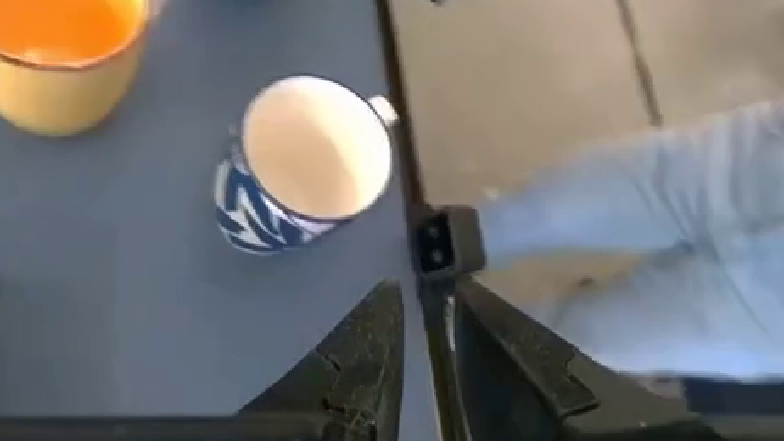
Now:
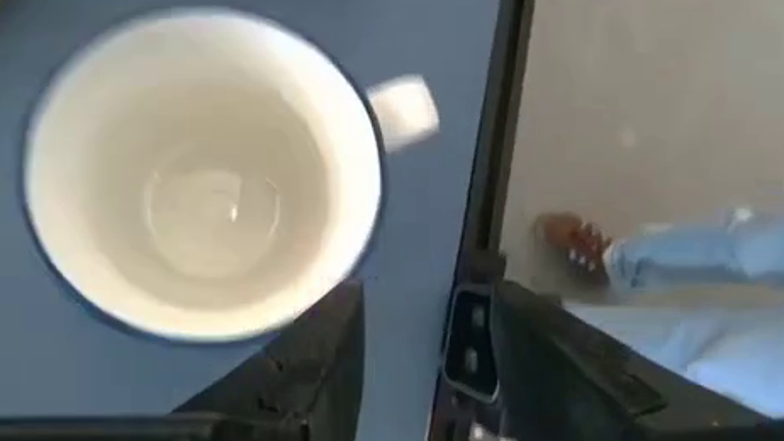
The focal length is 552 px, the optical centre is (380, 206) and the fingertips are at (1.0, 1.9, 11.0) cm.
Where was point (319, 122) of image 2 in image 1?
[346, 138]
